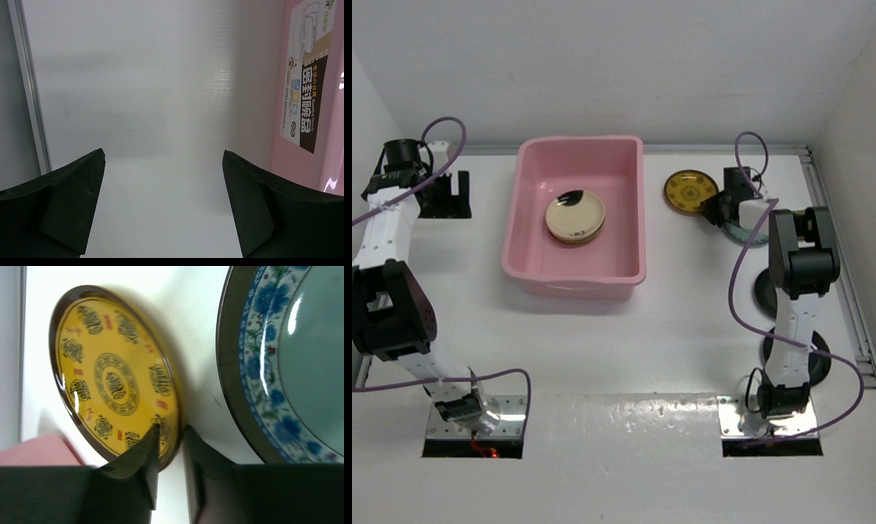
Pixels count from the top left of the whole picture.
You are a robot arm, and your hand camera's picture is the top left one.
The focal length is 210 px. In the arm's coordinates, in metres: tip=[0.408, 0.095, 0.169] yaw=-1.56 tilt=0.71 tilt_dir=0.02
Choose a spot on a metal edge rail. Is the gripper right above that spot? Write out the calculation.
Metal edge rail: at (32, 107)
Going straight down, the gripper lands at: (170, 124)
Offset right in the picture ≈ -0.202 m
Offset up in the picture ≈ 0.026 m
Picture right, in the arm's axes = (cos(yaw), sin(yaw)) = (cos(-1.56), sin(-1.56)) = (0.011, -1.000)
Picture up, in the arm's axes = (-sin(yaw), cos(yaw)) = (1.000, 0.011)
Move = offset right × picture right + offset up × picture up = -0.202 × (0.011, -1.000) + 0.026 × (1.000, 0.011) = (0.024, 0.202) m
Target = tip + move = (0.408, 0.095) + (0.024, 0.202) = (0.432, 0.297) m
Distance to move = √(0.024² + 0.202²) = 0.203 m
Lined up (within 0.02 m)? 0.203 ≥ 0.02, so no
